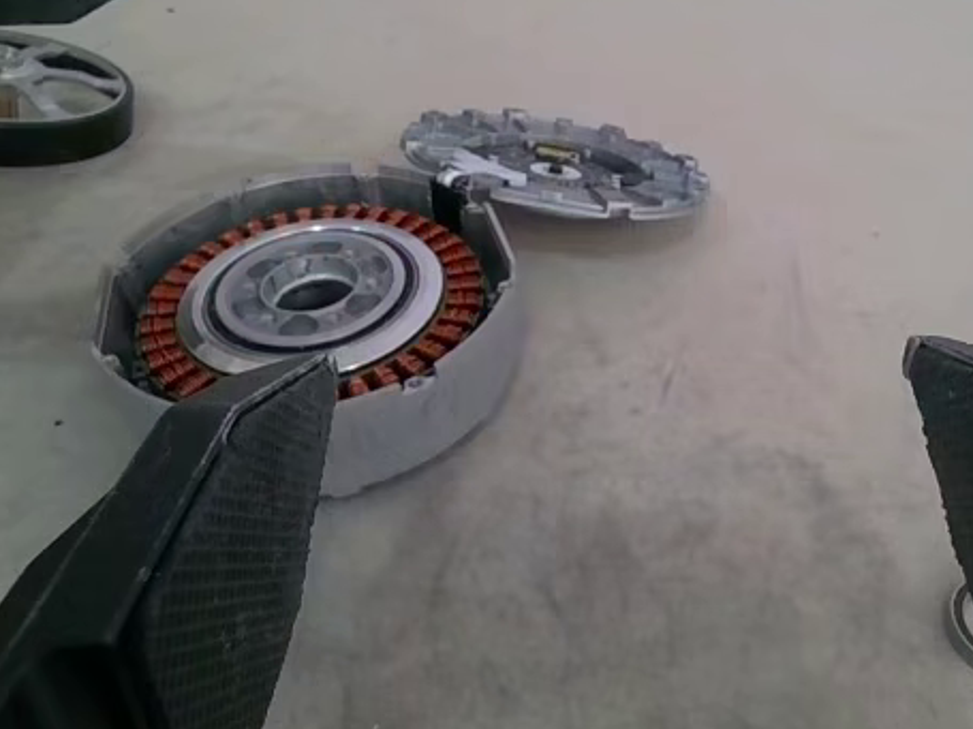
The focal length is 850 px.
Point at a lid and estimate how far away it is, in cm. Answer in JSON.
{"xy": [563, 169], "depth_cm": 24.4}
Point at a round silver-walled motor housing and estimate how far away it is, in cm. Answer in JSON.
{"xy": [392, 428], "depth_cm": 16.4}
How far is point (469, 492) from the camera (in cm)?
16.8
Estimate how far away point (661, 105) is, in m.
0.302
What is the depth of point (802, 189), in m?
0.257
